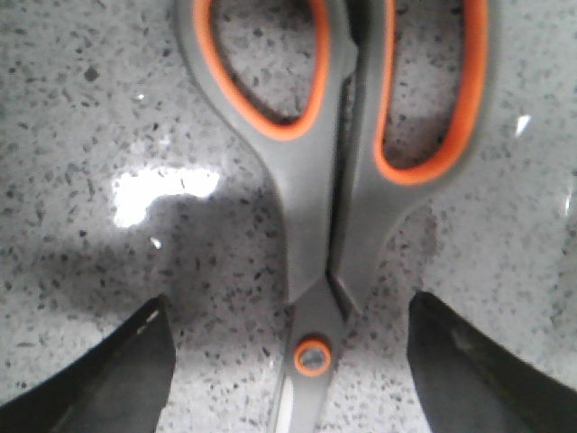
**Tell me which way, left or right, the TCP should go for the scissors at (339, 218).**
right

**How far does the arm still need to advance before the fingertips are even with the scissors at (339, 218)? Report lengths in cm.**
1.1

